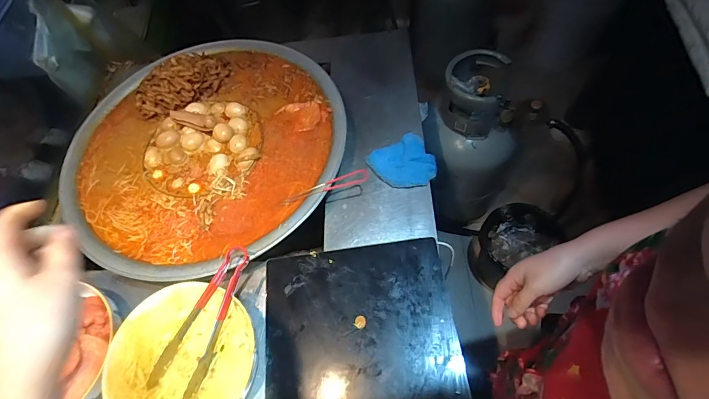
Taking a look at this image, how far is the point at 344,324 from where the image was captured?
603 mm

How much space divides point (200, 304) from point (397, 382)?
0.327m

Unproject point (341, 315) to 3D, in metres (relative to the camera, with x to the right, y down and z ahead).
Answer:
(-0.020, 0.186, 0.611)

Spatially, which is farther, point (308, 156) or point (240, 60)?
point (240, 60)

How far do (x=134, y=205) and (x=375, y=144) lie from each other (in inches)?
19.44

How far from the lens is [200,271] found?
0.644 m

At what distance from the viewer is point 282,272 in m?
0.663

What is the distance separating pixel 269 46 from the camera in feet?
3.009

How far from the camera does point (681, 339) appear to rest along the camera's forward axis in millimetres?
72

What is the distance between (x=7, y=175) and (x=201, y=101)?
1472 millimetres

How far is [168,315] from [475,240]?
1.174 meters

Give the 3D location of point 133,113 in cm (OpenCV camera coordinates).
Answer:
(-49.9, -19.4, 86.0)

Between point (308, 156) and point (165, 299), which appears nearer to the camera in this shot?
point (165, 299)

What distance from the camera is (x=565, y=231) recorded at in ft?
4.191

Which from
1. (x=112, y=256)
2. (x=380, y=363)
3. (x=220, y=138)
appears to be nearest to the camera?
(x=380, y=363)

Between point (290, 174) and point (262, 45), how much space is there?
0.390m

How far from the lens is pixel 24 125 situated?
1.663 meters

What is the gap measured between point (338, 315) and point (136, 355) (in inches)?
12.26

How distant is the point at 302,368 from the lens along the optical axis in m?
0.577

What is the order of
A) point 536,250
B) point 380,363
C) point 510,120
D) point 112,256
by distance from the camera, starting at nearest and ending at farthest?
point 380,363 < point 112,256 < point 510,120 < point 536,250

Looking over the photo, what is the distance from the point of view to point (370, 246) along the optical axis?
670 millimetres

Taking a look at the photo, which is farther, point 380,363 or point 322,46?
point 322,46

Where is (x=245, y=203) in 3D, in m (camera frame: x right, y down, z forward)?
(-0.204, 0.007, 0.712)
